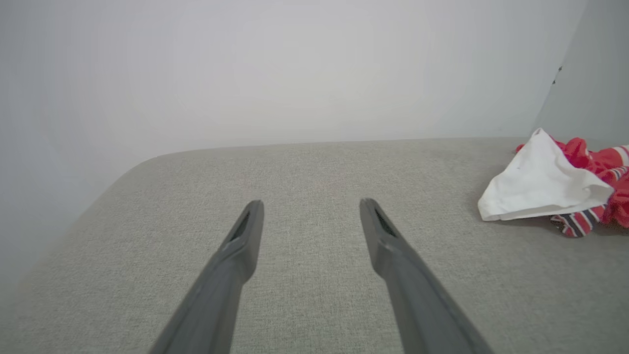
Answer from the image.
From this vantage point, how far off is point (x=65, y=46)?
0.483 m
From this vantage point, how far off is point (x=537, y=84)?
0.632 m
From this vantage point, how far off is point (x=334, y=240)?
0.262 m
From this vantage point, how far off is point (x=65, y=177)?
0.634 m
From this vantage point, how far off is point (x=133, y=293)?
0.224 m
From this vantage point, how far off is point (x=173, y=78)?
0.541 m
